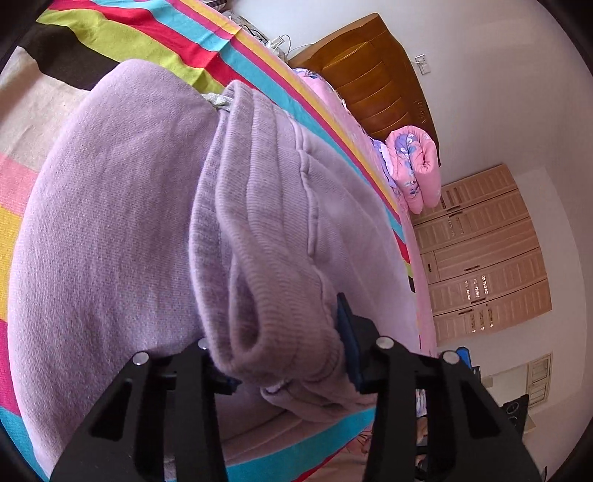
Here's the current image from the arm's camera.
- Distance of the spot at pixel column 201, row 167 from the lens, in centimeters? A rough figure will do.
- The spot at pixel column 201, row 167 sits about 12 centimeters away.
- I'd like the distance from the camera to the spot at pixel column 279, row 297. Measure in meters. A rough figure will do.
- The camera is 0.09 meters from the spot at pixel column 279, row 297.
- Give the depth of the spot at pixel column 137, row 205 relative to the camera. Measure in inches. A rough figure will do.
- About 3 inches from the camera.
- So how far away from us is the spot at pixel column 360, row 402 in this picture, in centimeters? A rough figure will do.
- That's 10 centimeters.
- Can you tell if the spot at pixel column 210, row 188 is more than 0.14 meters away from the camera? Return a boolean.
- False
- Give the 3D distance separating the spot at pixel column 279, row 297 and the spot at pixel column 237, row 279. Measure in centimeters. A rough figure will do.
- Straight line: 2 centimeters.
